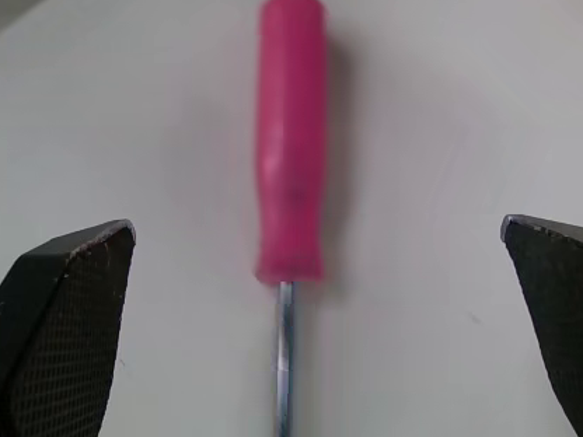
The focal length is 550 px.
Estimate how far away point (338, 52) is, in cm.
17.4
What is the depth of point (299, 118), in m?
0.149
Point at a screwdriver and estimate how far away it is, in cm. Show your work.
Position in the image: (290, 153)
Endpoints: (259, 257), (322, 259)
Span in pixels = √((322 − 259)² + (259 − 257)²) = 63 px
True span ≈ 1.7 cm
Depth = focal length × true span / span in pixels = 550 × 1.7 / 63 = 14.8 cm
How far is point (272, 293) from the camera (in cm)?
14.9
